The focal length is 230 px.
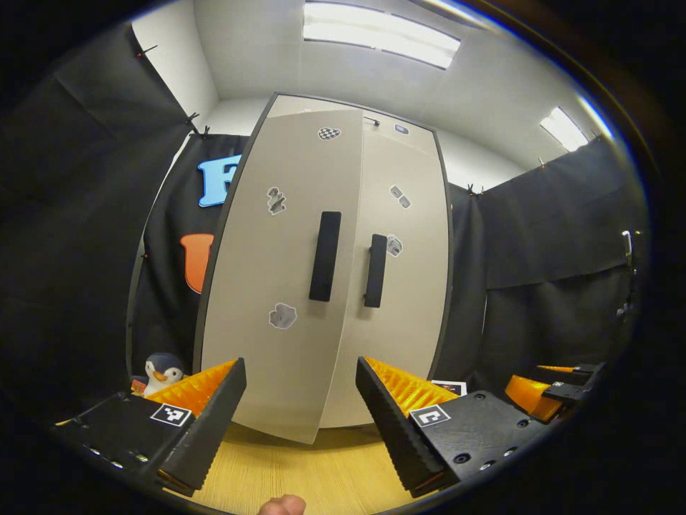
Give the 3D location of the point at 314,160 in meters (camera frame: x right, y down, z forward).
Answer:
(-0.047, -0.197, 0.374)

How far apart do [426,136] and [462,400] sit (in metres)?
0.733

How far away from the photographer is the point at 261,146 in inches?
15.83

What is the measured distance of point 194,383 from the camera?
8.5 centimetres

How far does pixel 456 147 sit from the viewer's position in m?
1.850

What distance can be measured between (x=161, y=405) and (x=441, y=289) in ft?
1.602

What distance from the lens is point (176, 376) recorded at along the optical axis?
1.137ft

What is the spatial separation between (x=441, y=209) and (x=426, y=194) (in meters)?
0.055

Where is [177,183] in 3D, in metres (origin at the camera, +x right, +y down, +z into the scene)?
(-0.754, -0.403, 0.807)

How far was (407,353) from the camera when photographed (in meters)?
0.396

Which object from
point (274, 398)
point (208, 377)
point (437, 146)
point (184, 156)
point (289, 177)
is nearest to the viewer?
point (208, 377)

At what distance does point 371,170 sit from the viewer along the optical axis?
44.1cm

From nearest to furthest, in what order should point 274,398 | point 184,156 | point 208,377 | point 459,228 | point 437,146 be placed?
point 208,377
point 274,398
point 437,146
point 184,156
point 459,228

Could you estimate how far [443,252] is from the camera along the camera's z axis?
46.4cm

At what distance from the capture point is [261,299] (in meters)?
0.322

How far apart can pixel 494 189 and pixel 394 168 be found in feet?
3.464

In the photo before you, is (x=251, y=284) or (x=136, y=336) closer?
(x=251, y=284)

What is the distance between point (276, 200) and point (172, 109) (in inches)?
40.79

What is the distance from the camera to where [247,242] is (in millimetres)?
348

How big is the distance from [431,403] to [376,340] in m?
0.309

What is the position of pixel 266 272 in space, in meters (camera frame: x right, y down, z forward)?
(-0.116, 0.025, 0.332)

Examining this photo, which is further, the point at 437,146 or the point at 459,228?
the point at 459,228

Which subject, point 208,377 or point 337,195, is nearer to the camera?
point 208,377
